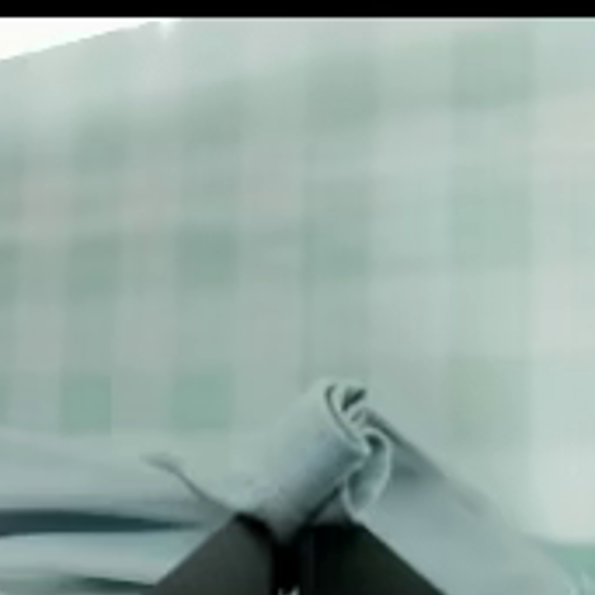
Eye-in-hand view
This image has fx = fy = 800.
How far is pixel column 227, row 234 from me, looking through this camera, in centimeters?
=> ~44.2 centimeters
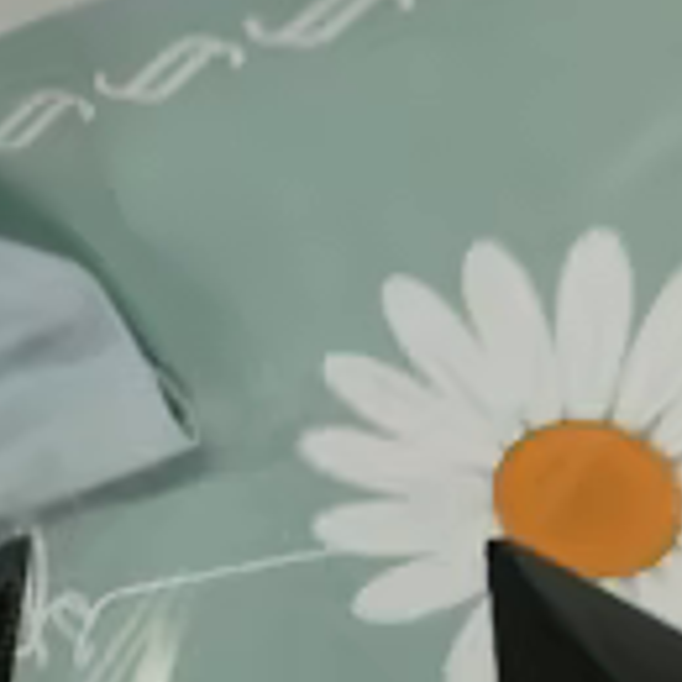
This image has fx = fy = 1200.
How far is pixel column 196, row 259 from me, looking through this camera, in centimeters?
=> ~27.1 centimeters
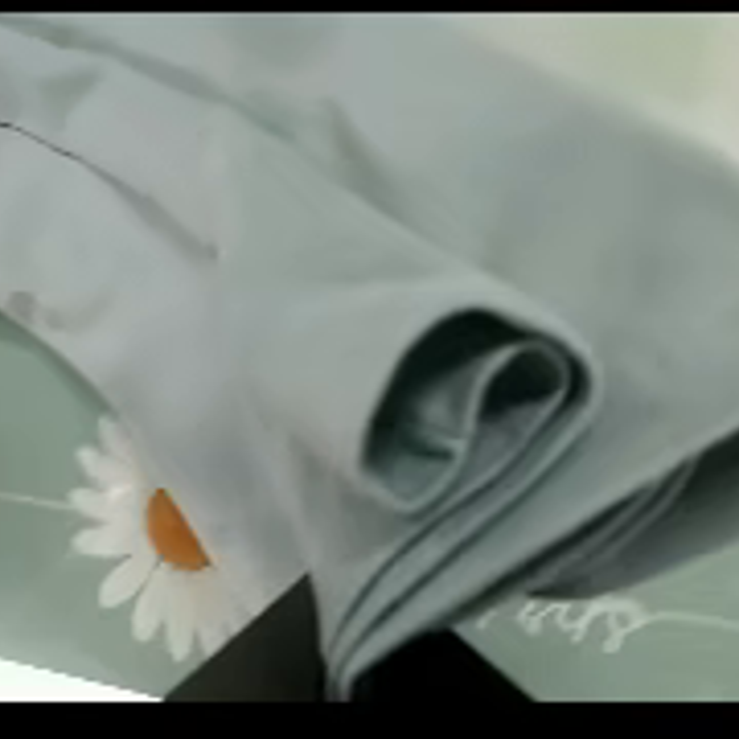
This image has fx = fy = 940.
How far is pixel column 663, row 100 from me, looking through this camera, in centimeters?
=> ~31.3 centimeters
